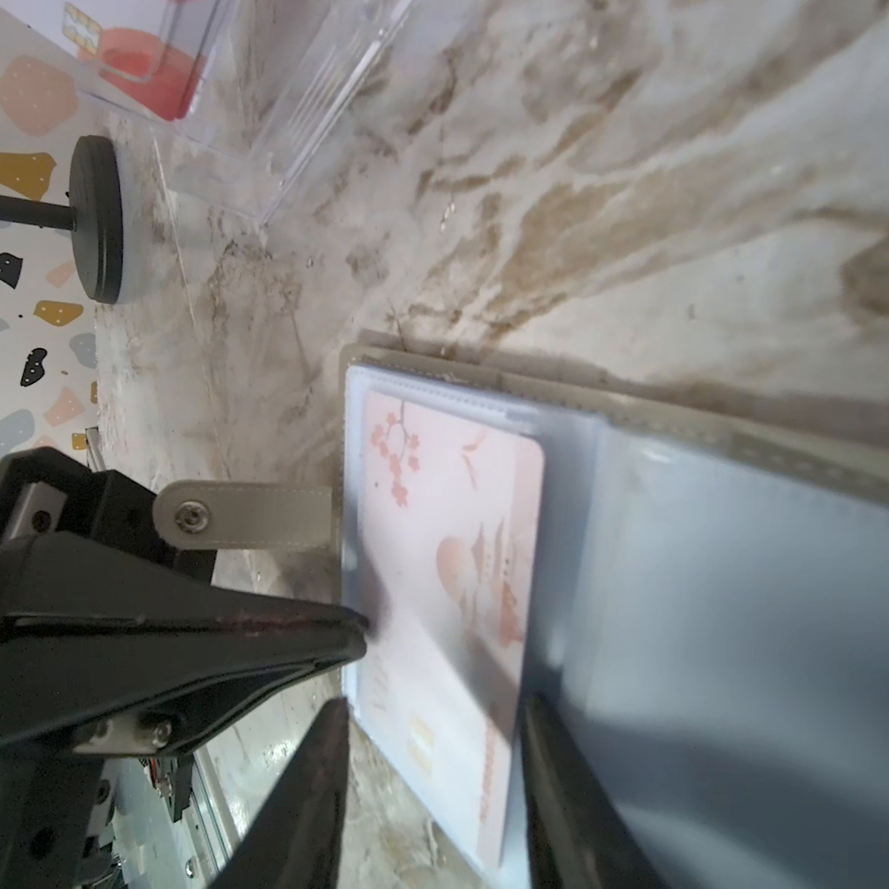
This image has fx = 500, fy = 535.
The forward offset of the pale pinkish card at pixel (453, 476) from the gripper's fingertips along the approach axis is 1 in.
